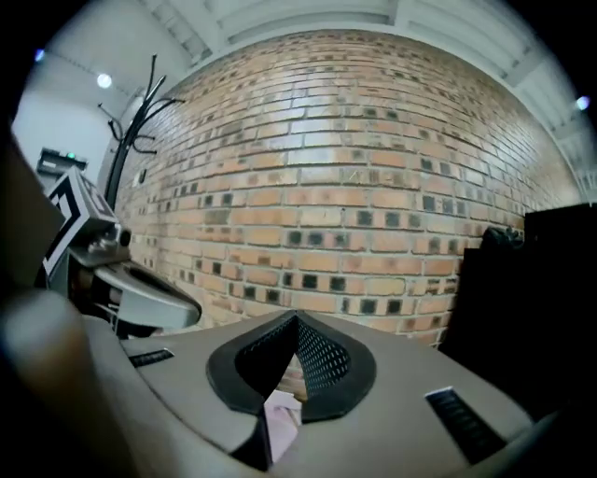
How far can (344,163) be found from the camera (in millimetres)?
370

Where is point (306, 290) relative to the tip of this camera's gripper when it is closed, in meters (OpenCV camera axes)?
(0.031, 0.101, 0.281)

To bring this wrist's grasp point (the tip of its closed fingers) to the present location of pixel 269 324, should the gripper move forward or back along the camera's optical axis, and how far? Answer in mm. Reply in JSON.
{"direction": "back", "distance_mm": 21}

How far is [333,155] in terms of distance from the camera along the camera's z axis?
37.7cm

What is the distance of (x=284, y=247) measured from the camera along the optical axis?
407 mm

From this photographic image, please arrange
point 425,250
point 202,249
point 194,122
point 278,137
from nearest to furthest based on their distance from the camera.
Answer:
point 425,250, point 278,137, point 202,249, point 194,122

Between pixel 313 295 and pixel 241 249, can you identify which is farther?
pixel 241 249

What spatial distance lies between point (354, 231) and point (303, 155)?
0.272 meters

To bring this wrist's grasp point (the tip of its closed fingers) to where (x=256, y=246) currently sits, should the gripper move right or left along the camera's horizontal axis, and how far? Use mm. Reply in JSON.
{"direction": "left", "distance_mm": 120}

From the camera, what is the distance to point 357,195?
36.2 centimetres

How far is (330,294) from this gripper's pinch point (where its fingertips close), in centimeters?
30.4

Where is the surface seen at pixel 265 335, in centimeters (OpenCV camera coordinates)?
(-1.9, 5.7, 7.1)

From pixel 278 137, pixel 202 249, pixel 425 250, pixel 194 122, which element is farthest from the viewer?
pixel 194 122

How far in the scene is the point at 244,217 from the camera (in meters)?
0.434

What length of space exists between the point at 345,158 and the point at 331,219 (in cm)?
18.9

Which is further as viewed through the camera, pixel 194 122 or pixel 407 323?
pixel 194 122

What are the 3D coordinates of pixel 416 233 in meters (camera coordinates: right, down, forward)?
(0.328, -0.008, 0.324)

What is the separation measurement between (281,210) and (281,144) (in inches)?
8.95

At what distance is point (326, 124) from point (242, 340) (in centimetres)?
54.2

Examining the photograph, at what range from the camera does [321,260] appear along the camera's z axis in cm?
38.0

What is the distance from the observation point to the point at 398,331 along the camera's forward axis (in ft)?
1.064

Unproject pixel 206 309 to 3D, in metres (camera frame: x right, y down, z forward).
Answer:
(-0.365, 0.290, 0.470)

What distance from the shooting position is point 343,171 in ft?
1.215

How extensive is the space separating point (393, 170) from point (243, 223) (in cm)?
48.0

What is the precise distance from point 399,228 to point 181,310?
459 mm

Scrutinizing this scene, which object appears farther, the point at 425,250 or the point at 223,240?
the point at 223,240

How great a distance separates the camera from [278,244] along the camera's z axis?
1.338ft
